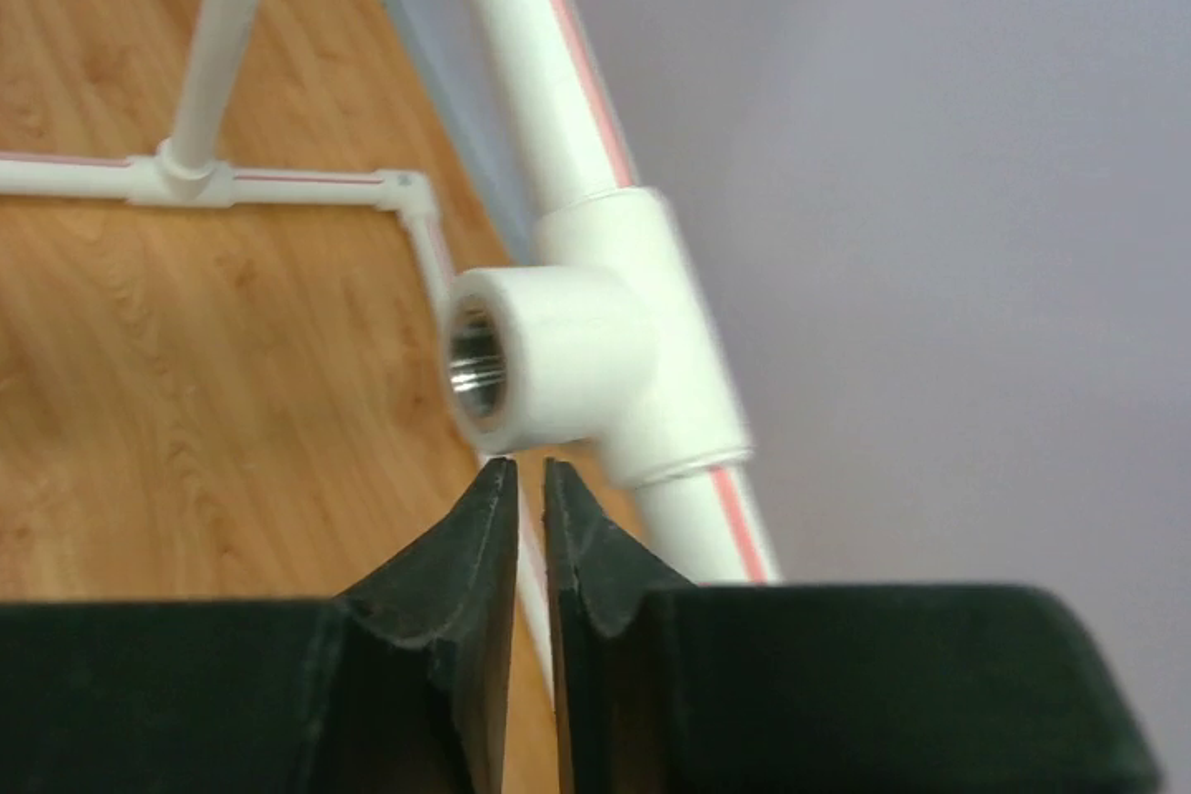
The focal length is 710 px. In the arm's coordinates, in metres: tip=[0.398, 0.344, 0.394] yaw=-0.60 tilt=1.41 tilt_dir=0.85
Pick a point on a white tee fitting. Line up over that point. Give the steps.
White tee fitting: pixel (584, 354)
Where the gripper would land: (507, 478)
Offset right in the image ≈ -0.001 m
Offset up in the image ≈ 0.015 m
Image right, in the arm's axes = (cos(yaw), sin(yaw)) = (cos(-0.60), sin(-0.60)) = (0.825, -0.565)
Image up, in the arm's axes = (-sin(yaw), cos(yaw)) = (0.565, 0.825)
Move = offset right × image right + offset up × image up = -0.001 × (0.825, -0.565) + 0.015 × (0.565, 0.825) = (0.008, 0.013) m
New position = tip + move = (0.398, 0.344) + (0.008, 0.013) = (0.406, 0.357) m
Length of the move = √(0.008² + 0.013²) = 0.015 m
Lined up to begin with (within 0.02 m)? 0.015 < 0.02, so yes
